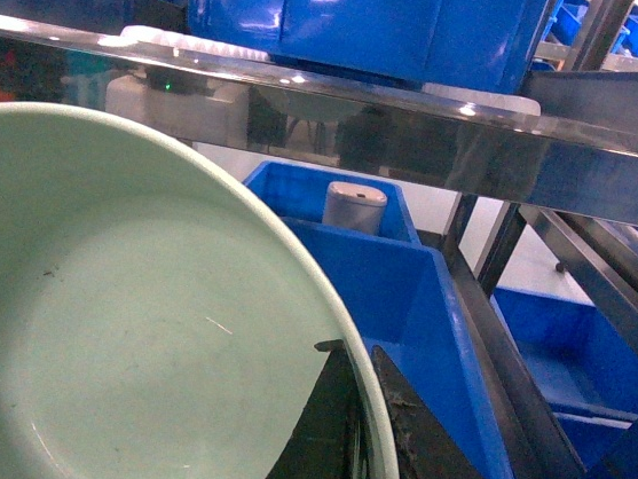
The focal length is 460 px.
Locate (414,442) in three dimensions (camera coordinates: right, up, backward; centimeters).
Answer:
(1.5, -3.1, -6.9)

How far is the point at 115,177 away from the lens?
0.09 meters

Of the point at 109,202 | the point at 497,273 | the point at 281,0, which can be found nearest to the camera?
the point at 109,202

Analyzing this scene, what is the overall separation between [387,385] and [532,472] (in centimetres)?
58.1

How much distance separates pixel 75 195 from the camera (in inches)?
3.94

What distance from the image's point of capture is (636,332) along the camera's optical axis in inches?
21.68

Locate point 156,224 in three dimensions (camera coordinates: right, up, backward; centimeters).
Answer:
(-3.7, 0.4, -10.5)

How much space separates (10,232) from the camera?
0.10 metres

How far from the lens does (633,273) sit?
640 millimetres

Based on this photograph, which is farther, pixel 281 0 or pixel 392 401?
pixel 281 0

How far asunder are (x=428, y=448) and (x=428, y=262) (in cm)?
61.5

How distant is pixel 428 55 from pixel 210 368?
0.48 meters

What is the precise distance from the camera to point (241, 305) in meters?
0.11

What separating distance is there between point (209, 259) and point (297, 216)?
3.385 feet

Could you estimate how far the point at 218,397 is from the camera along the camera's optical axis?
11.2 centimetres

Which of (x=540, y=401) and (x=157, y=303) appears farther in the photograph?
(x=540, y=401)

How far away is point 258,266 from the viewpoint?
0.321 ft
